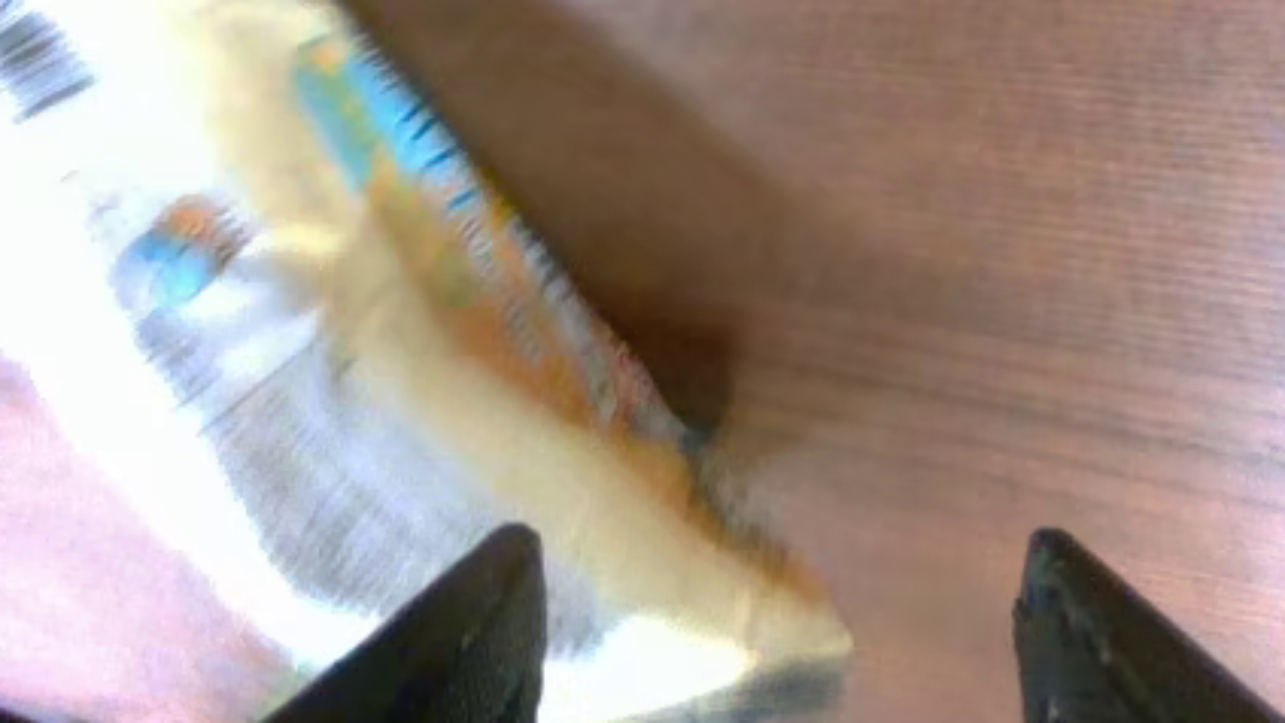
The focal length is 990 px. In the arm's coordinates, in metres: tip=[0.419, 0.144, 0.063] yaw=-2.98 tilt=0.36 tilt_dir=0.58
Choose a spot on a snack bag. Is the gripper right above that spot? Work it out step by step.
Snack bag: at (186, 208)
Spot straight below the gripper: (935, 193)
Gap right in the image: about -0.116 m
Gap up in the image: about -0.005 m
Image right, in the arm's axes = (cos(yaw), sin(yaw)) = (cos(-2.98), sin(-2.98)) = (-0.987, -0.161)
Image up, in the arm's axes = (-sin(yaw), cos(yaw)) = (0.161, -0.987)
Move = gap right * image right + gap up * image up = -0.116 * (-0.987, -0.161) + (-0.005) * (0.161, -0.987) = (0.114, 0.024) m
New position = tip + move = (0.419, 0.144) + (0.114, 0.024) = (0.533, 0.168) m
Distance to move = sqrt(0.114^2 + 0.024^2) = 0.116 m
Lined up (within 0.02 m)? 0.116 >= 0.02, so no
